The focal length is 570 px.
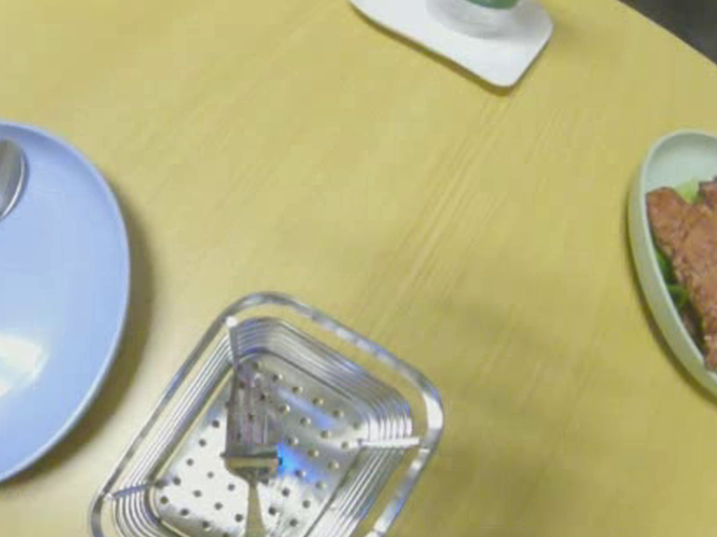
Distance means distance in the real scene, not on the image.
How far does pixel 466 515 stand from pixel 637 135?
0.31 m

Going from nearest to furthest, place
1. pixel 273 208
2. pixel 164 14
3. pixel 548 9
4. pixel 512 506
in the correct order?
pixel 512 506, pixel 273 208, pixel 164 14, pixel 548 9

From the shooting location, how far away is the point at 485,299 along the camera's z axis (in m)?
0.30

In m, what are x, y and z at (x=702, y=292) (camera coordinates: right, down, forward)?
(0.193, 0.005, 0.279)

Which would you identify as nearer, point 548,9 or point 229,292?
point 229,292

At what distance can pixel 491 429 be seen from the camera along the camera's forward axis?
273mm

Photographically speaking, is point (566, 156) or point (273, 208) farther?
point (566, 156)

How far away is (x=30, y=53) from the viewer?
0.32 metres

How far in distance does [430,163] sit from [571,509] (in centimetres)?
23.2

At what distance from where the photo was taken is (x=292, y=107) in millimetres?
327

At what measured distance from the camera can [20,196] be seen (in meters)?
0.27

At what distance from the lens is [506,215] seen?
32.2 centimetres

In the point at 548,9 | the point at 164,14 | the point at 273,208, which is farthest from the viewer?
the point at 548,9

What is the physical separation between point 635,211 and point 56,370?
0.33 m

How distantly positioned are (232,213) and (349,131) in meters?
0.09

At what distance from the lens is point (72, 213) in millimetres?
270

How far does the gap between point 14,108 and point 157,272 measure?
168mm

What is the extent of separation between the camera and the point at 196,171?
0.988 ft

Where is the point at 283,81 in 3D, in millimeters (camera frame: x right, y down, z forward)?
(-41, -134, 334)

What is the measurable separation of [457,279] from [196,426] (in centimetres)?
15.8

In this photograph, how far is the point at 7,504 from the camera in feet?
0.71

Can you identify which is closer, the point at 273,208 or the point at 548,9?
the point at 273,208

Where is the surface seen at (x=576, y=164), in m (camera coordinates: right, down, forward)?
(0.141, -0.081, 0.346)
